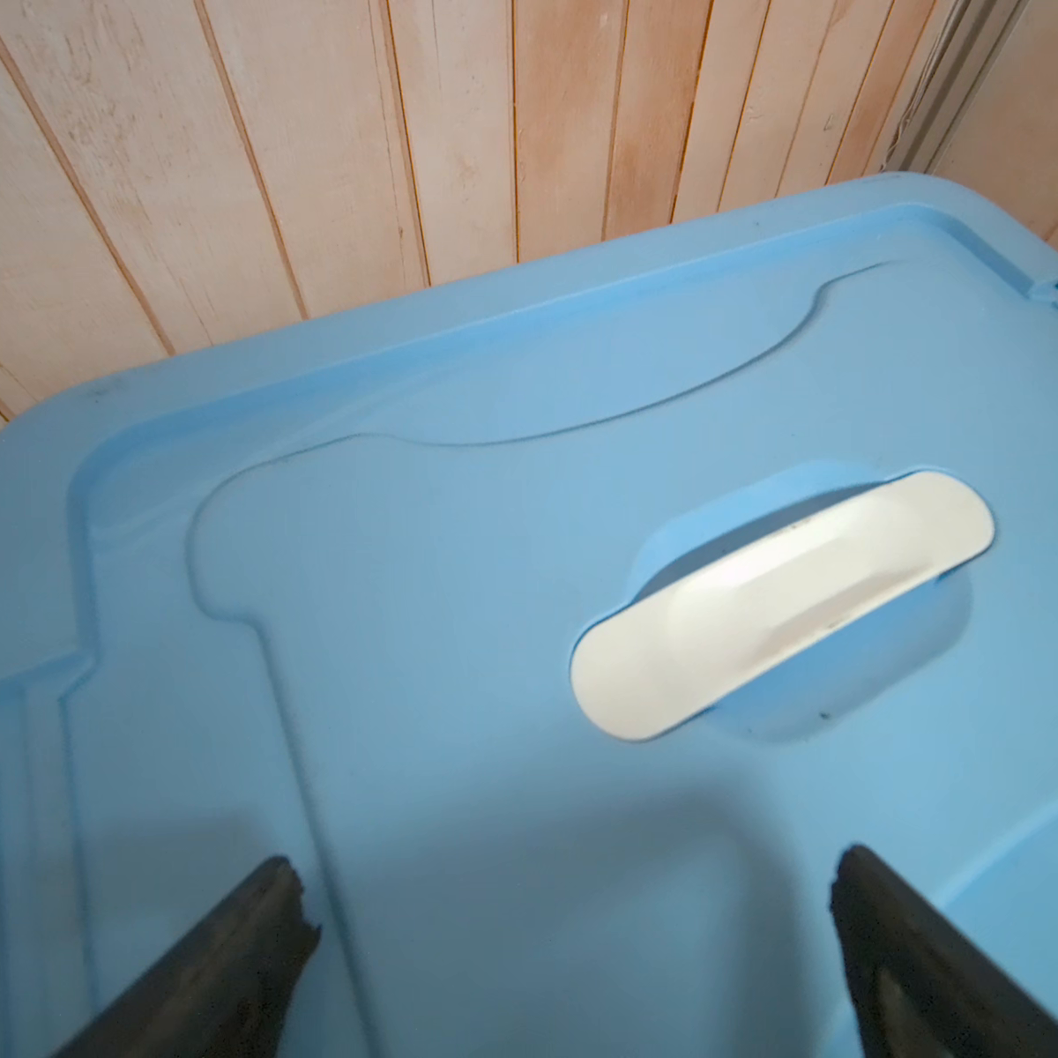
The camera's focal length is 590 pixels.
If you sort the white handle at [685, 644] and the lid by negative x ascending, which is at index 0, the white handle or the lid? -> The white handle.
Would a robot that believes the white handle is further left than the lid in this view be mistaken? -> Yes.
